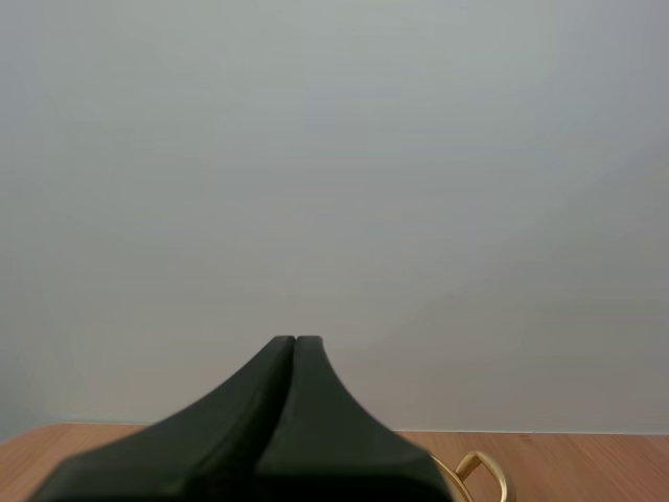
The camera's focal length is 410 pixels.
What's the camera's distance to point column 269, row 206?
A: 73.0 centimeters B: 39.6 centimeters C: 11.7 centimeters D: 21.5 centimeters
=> B
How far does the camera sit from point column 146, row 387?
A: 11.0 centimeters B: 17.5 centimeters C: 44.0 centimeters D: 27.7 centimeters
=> C
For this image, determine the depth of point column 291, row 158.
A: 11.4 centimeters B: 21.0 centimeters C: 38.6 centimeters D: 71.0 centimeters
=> C
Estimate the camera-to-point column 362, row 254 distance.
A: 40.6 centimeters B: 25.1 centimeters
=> A
